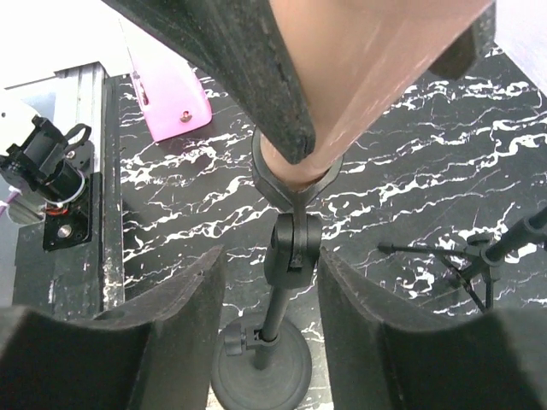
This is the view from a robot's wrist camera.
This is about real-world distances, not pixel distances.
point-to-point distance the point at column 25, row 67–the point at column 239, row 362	27.6in
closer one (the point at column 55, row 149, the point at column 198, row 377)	the point at column 198, row 377
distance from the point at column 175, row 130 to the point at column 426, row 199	16.1in
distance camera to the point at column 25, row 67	26.0in
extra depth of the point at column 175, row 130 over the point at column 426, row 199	3.6in
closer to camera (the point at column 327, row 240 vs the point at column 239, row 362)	the point at column 239, row 362
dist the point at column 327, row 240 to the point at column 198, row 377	14.7in
